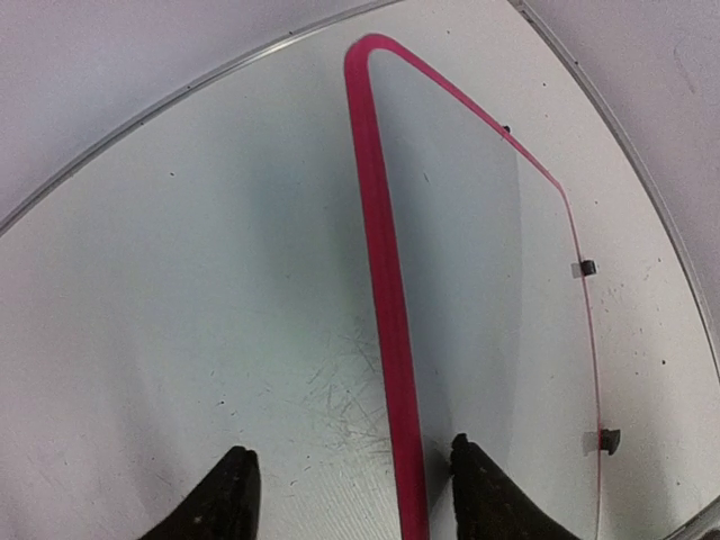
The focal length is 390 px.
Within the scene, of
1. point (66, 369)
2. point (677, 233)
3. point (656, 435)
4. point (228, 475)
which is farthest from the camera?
point (66, 369)

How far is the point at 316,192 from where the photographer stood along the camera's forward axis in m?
0.373

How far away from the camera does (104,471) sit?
0.356m

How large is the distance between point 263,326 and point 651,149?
0.445 metres

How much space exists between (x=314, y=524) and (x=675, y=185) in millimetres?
500

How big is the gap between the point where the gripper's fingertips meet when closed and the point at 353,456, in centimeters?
25.7

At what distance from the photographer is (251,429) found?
1.119 feet

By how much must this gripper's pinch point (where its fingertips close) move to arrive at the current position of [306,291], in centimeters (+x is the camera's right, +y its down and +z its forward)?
(-4.4, -3.1, 26.3)

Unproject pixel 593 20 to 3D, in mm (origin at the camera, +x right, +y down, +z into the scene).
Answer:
(266, -274, 307)

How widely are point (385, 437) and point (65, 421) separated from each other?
39.9 cm

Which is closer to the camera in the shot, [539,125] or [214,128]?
[539,125]

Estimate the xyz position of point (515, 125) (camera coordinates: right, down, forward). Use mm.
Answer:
(168, -149, 355)

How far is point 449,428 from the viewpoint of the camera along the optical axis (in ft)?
0.335

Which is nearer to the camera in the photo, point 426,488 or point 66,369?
point 426,488

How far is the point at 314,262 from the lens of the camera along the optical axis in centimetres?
36.0

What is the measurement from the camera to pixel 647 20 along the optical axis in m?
0.237

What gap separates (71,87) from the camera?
1.158 feet

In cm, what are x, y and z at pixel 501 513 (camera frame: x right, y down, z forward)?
(2.9, 4.7, 6.2)

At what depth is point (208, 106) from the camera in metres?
0.416

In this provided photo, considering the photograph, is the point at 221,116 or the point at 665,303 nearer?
the point at 665,303

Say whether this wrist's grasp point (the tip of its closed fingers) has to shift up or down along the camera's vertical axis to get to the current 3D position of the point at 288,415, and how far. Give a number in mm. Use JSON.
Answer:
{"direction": "down", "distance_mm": 83}

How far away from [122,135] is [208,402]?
0.363 meters

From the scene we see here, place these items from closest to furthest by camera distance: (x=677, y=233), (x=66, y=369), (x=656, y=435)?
(x=656, y=435) → (x=677, y=233) → (x=66, y=369)

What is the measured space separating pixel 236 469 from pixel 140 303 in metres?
0.366

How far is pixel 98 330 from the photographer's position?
0.387 metres

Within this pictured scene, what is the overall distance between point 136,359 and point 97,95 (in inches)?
13.10

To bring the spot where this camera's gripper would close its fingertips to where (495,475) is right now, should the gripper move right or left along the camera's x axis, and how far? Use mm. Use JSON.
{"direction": "right", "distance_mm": 30}
